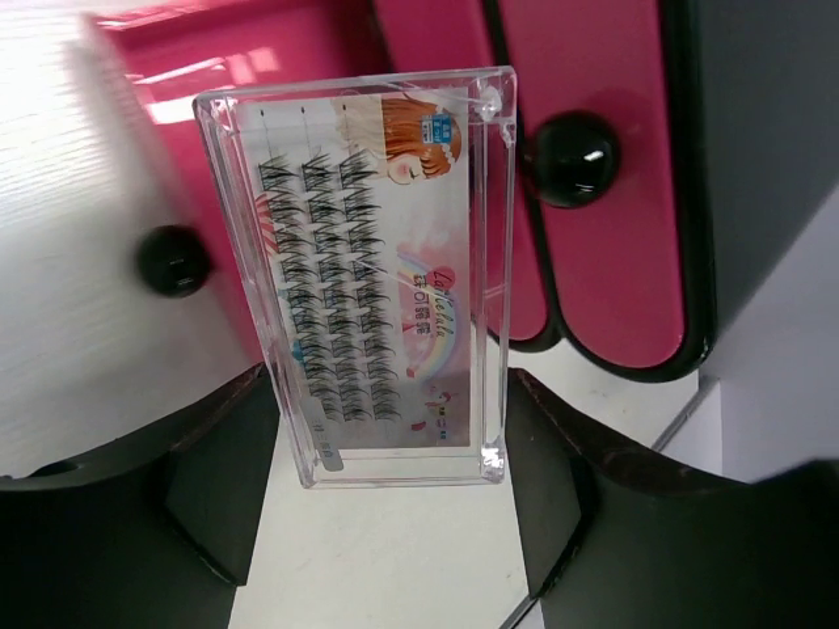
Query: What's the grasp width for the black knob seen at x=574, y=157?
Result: 2.7 cm wide.
